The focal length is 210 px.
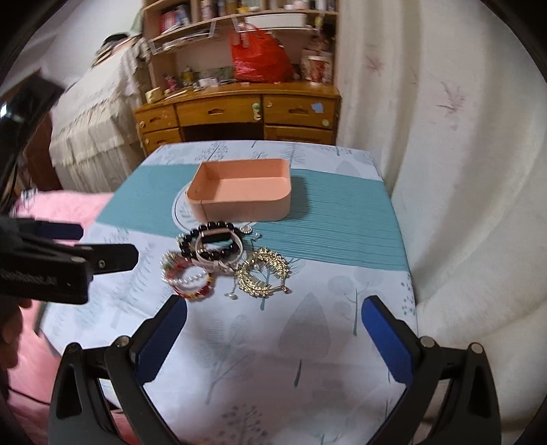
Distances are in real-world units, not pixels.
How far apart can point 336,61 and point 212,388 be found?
1318 mm

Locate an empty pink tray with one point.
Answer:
[205,209]

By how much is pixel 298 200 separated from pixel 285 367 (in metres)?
0.275

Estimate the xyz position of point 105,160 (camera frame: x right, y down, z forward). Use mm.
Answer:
(-1249, -555, 1098)

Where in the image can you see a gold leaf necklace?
(267, 270)

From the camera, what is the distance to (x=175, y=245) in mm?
318

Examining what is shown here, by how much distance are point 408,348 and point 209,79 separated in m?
1.378

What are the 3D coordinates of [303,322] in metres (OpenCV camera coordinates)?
(0.035, 0.105, 0.236)

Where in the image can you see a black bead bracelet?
[187, 241]

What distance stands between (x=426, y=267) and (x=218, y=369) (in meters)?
0.302

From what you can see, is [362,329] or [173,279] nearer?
[362,329]

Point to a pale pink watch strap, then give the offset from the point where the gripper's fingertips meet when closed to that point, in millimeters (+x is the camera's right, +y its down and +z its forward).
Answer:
[214,265], offset (-84, 4, 150)

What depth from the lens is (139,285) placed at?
26.9cm

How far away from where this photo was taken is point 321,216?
13.66 inches

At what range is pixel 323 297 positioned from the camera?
0.256m

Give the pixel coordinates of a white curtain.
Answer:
(462, 205)

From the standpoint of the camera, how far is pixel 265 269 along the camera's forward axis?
28.6 cm

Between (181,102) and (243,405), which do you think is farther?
(181,102)

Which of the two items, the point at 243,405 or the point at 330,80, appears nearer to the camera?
the point at 243,405

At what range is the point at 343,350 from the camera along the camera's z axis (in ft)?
0.690

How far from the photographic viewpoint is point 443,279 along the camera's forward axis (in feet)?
0.637

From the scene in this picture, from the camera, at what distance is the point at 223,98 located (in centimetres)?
82.9
